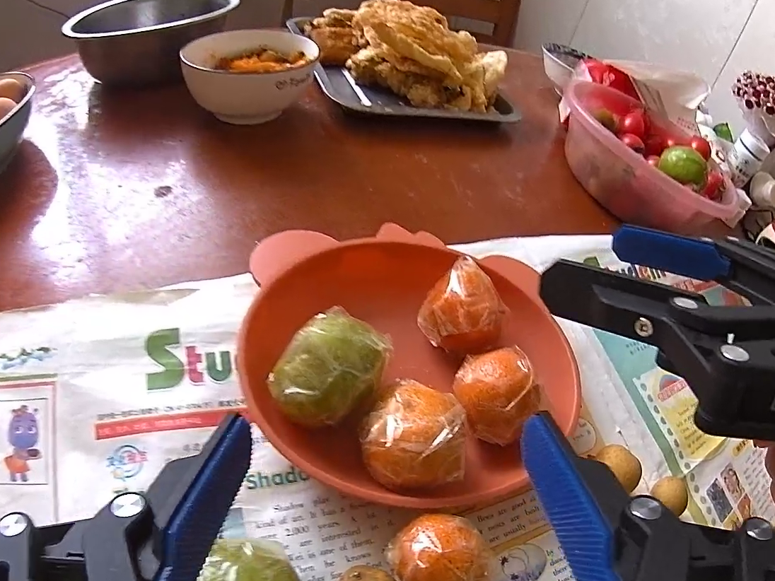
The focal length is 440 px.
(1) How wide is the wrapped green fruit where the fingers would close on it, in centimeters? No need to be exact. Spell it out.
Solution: four centimetres
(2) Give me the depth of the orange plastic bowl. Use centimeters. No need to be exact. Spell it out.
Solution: twenty-three centimetres
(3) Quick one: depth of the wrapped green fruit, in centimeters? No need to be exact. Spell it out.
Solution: sixteen centimetres
